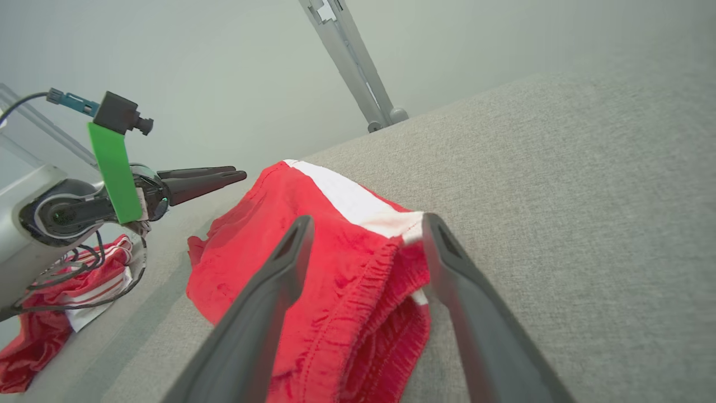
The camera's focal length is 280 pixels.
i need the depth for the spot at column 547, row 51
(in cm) 46.9 centimeters
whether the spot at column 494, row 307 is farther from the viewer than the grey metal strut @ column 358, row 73 no
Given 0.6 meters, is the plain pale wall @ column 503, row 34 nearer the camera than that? yes
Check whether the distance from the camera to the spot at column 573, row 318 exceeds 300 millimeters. no
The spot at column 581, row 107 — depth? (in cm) 20.5 centimeters
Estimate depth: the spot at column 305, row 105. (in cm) 60.8 centimeters
